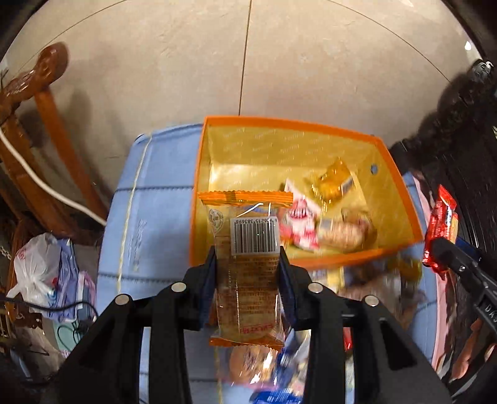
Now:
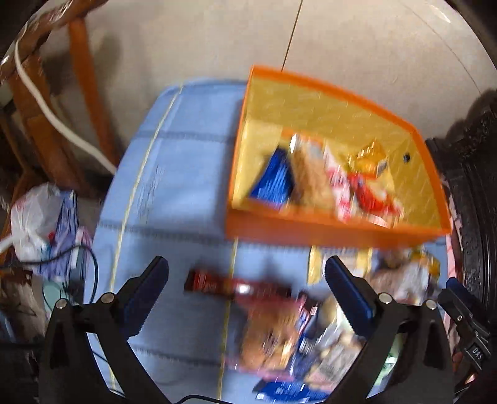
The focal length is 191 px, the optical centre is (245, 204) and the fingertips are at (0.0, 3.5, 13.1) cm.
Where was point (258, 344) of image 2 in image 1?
[240, 362]
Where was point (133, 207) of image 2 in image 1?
[125, 258]
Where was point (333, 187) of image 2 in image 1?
[297, 220]
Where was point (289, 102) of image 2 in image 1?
[247, 142]
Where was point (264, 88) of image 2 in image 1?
[221, 134]
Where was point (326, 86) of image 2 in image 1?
[279, 122]
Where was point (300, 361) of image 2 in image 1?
[282, 373]
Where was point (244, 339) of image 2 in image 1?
[230, 359]
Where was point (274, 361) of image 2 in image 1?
[258, 374]
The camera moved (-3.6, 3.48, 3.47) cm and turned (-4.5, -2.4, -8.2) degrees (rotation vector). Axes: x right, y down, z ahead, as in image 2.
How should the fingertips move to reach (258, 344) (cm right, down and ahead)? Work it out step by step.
In image 1: (240, 362)
Lens distortion: too large to triangulate
Estimated depth: about 15.4 cm
Right of the camera: about 1.3 cm
Down from the camera: about 14.0 cm
Offset = (right, down, depth) - fingertips = (1.3, 14.0, 15.4) - (0.0, 3.5, 13.1) = (1.3, 10.5, 2.3) cm
Would the fingertips close on that exact spot? no
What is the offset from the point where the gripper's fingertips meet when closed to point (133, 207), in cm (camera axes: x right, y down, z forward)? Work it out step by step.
In image 1: (125, 258)
Lens distortion: too large to triangulate
Estimated depth: about 23.0 cm
Right of the camera: about -15.4 cm
Down from the camera: about 0.4 cm
Offset = (right, down, depth) - fingertips = (-15.4, 0.4, 23.0) - (0.0, 3.5, 13.1) = (-15.4, -3.1, 9.9) cm
Would the fingertips close on that exact spot? no
